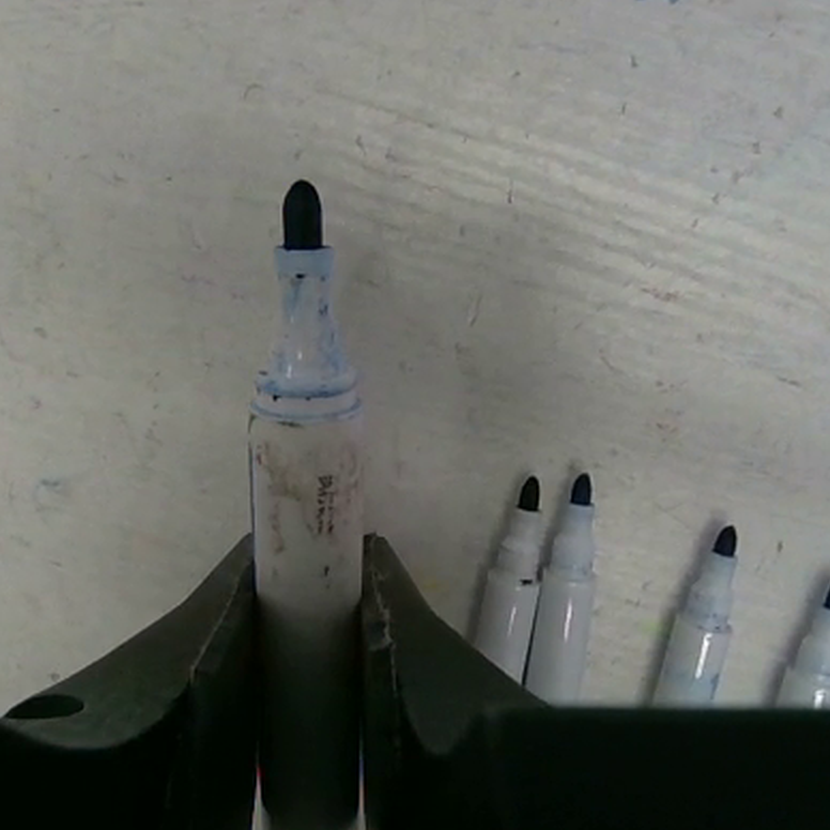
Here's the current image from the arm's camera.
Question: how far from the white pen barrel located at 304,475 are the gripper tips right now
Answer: 4.1cm

